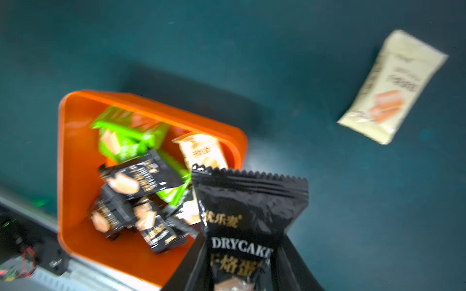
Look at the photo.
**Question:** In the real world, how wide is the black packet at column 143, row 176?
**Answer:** around 4.3 cm

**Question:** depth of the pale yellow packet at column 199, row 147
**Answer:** around 18.7 cm

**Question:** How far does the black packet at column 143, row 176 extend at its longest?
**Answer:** around 7.1 cm

